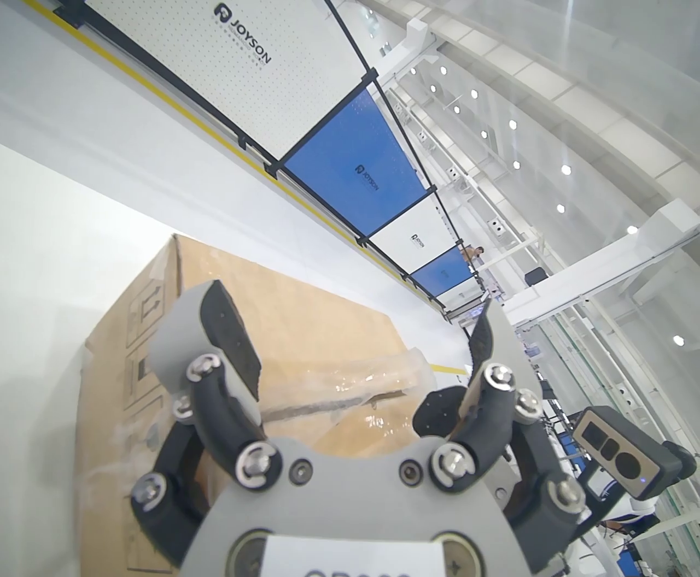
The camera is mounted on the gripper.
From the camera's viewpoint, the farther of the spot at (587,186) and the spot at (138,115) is the spot at (587,186).
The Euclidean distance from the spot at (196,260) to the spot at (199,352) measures 0.10 meters.
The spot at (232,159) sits 1.90 meters from the camera.
